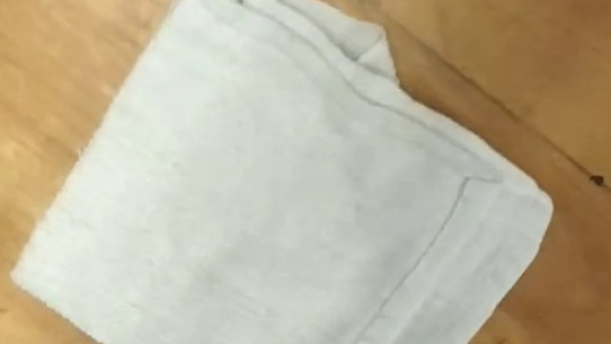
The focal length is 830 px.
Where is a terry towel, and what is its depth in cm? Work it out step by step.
Pixel: (289, 234)
Edge pixels: (115, 99), (468, 340)
Apparent size = √((468 - 115)² + (340 - 99)²) = 427 px
Physical size ≈ 20.6 cm
Depth = focal length · physical size / apparent size = 830 · 20.6 / 427 = 40.0 cm
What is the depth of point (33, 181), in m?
0.42
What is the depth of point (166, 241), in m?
0.41
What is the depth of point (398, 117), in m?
0.38
